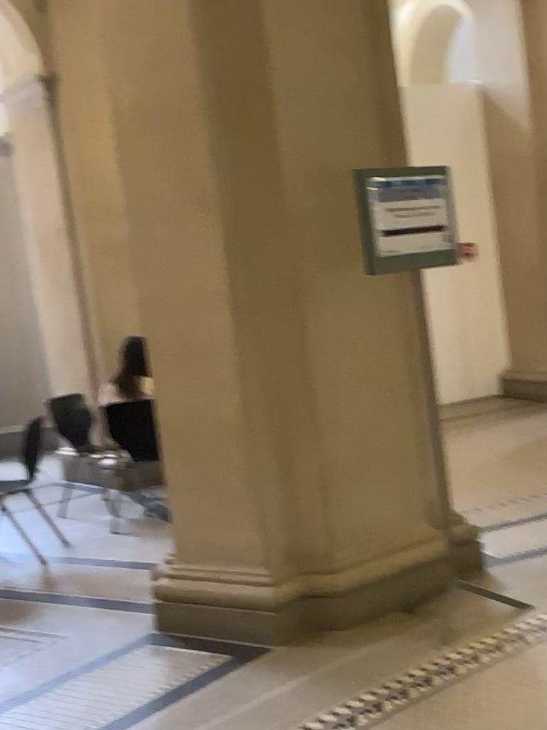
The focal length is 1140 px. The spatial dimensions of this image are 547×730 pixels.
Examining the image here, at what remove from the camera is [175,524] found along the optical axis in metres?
4.86

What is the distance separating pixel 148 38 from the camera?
4640 millimetres

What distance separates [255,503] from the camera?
469cm

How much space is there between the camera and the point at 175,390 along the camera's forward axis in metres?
4.78

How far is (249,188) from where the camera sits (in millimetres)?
4608

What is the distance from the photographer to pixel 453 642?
426 cm

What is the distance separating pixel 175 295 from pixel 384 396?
98 centimetres

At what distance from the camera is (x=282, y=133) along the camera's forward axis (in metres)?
4.61

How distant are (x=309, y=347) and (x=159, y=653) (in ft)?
4.47

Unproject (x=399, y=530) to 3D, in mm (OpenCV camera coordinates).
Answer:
(547, 713, 4906)

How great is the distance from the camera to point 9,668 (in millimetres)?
4661

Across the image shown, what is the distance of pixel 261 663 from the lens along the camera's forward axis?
434 cm

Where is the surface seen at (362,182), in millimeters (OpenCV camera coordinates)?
(341, -697, 4358)

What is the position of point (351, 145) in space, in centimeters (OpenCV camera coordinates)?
(33, -91, 474)
